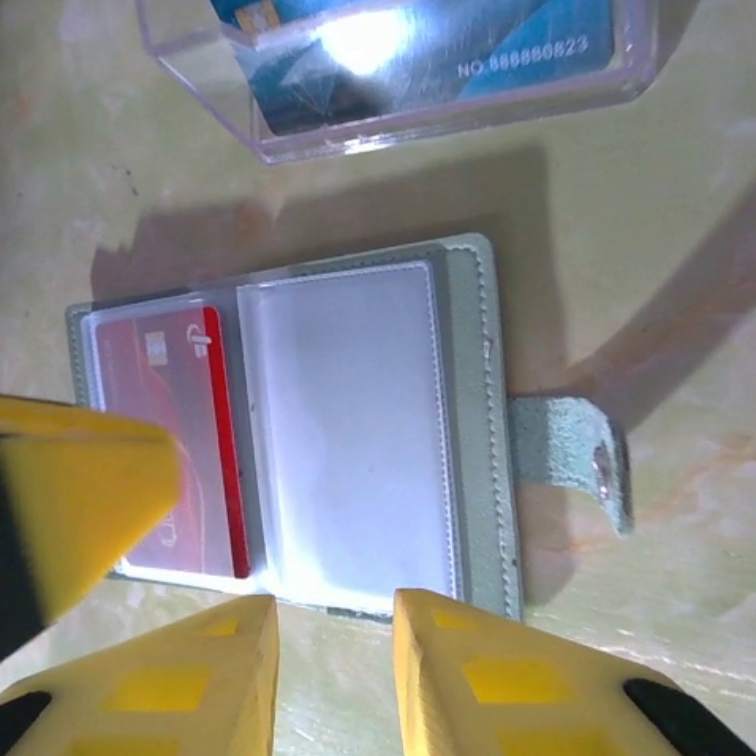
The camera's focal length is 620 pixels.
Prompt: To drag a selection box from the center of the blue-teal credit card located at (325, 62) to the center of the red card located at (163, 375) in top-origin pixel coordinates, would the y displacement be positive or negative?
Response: Positive.

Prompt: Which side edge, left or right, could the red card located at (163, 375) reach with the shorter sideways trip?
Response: Left.

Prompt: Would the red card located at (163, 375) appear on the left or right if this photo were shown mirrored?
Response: Right.

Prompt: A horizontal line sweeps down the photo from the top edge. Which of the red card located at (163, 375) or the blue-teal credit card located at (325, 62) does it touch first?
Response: The blue-teal credit card.

